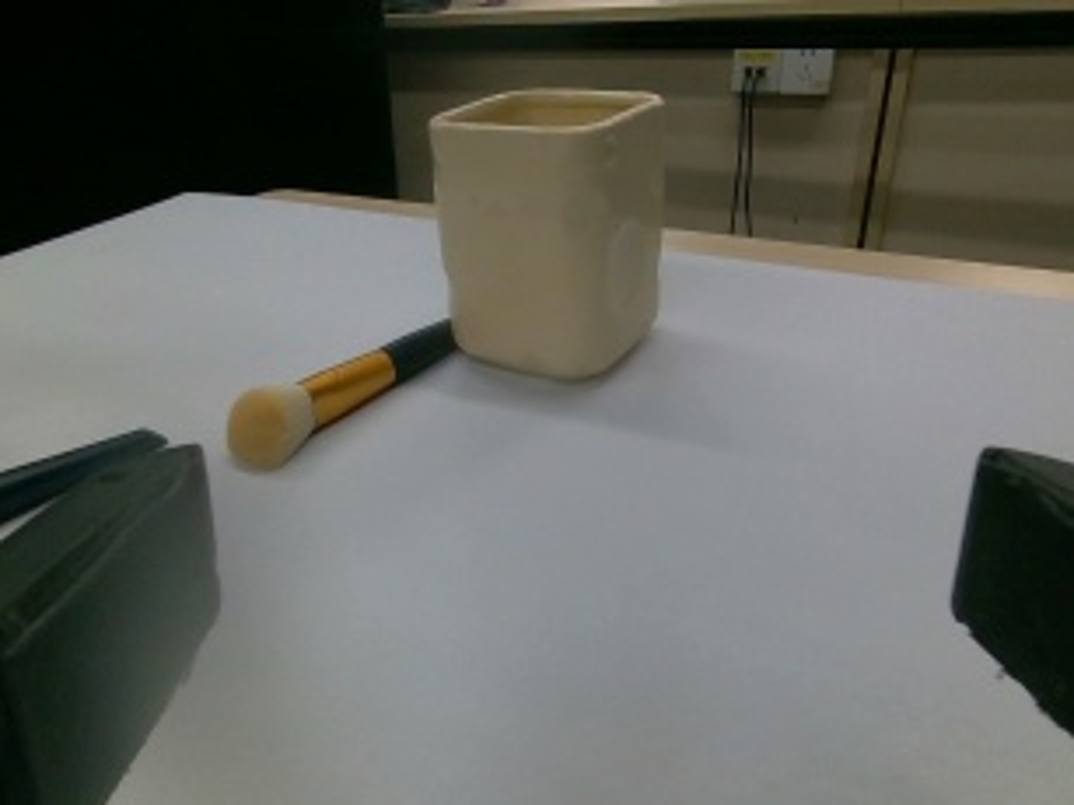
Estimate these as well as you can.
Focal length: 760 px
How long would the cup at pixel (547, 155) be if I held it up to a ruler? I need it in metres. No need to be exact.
Estimated 0.13 m.
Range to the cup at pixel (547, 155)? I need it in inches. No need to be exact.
It's roughly 11 in from the lens.
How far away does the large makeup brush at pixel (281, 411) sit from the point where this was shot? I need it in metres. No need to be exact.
The camera is 0.29 m from the large makeup brush at pixel (281, 411).
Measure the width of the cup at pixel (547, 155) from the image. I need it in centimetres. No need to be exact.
Around 10 cm across.
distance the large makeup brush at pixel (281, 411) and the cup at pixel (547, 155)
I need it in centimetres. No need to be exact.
Looks like 14 cm.
